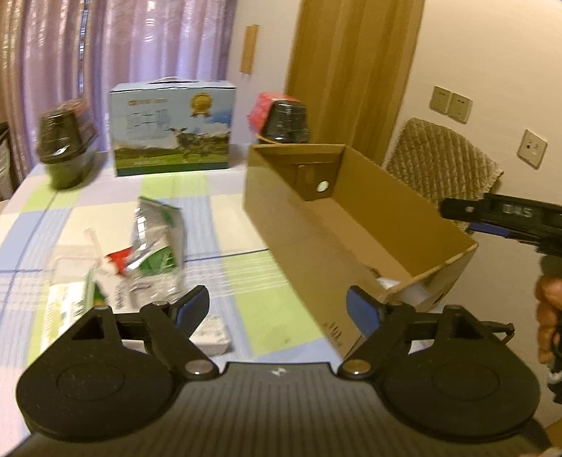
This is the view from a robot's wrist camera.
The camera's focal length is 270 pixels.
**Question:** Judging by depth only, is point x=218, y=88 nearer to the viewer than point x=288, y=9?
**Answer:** Yes

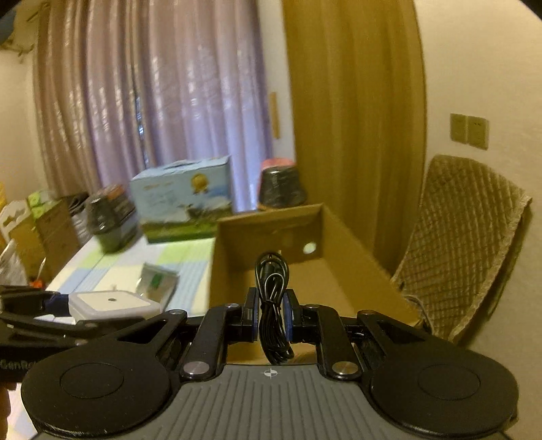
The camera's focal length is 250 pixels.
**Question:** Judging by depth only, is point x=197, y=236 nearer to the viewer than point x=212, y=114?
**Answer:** Yes

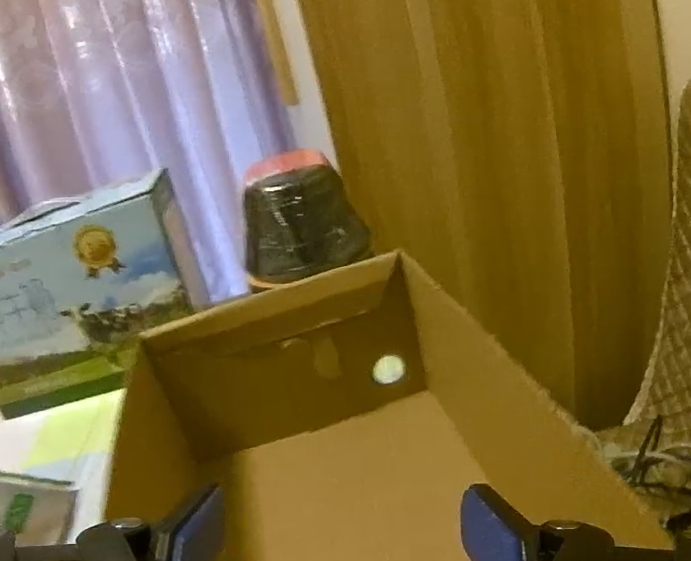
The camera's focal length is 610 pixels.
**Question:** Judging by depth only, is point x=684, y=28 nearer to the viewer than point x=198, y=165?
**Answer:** Yes

